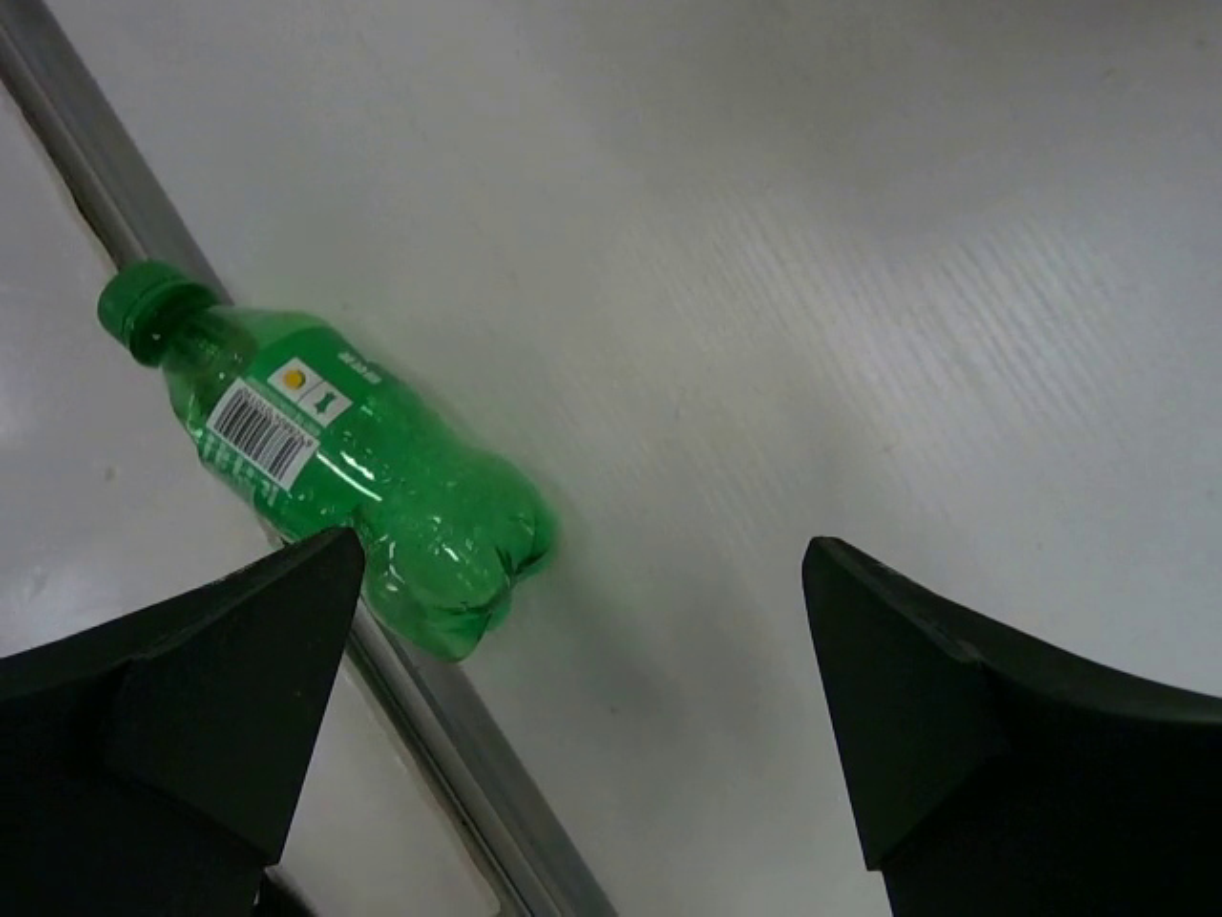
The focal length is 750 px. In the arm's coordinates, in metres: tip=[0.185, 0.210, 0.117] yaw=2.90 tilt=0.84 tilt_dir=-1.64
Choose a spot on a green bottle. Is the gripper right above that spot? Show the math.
Green bottle: pixel (354, 469)
Where the gripper would land: (651, 502)
Error right in the image ≈ -0.075 m
Error up in the image ≈ 0.013 m
Image right, in the arm's axes = (cos(yaw), sin(yaw)) = (cos(2.90), sin(2.90)) = (-0.971, 0.239)
Image up, in the arm's axes = (-sin(yaw), cos(yaw)) = (-0.239, -0.971)
Move = error right × image right + error up × image up = -0.075 × (-0.971, 0.239) + 0.013 × (-0.239, -0.971) = (0.070, -0.031) m
Goal = tip + move = (0.185, 0.210) + (0.070, -0.031) = (0.255, 0.179) m
Distance to move = √(0.070² + (-0.031)²) = 0.077 m
Lined up (within 0.02 m)? 0.077 ≥ 0.02, so no
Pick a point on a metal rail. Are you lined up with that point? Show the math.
Metal rail: pixel (411, 707)
Where the gripper would land: (651, 502)
Error right in the image ≈ -0.089 m
Error up in the image ≈ -0.079 m
Image right, in the arm's axes = (cos(yaw), sin(yaw)) = (cos(2.90), sin(2.90)) = (-0.971, 0.239)
Image up, in the arm's axes = (-sin(yaw), cos(yaw)) = (-0.239, -0.971)
Move = error right × image right + error up × image up = -0.089 × (-0.971, 0.239) + (-0.079) × (-0.239, -0.971) = (0.105, 0.055) m
Goal = tip + move = (0.185, 0.210) + (0.105, 0.055) = (0.290, 0.265) m
Distance to move = √(0.105² + 0.055²) = 0.119 m
Lined up (within 0.02 m)? 0.119 ≥ 0.02, so no
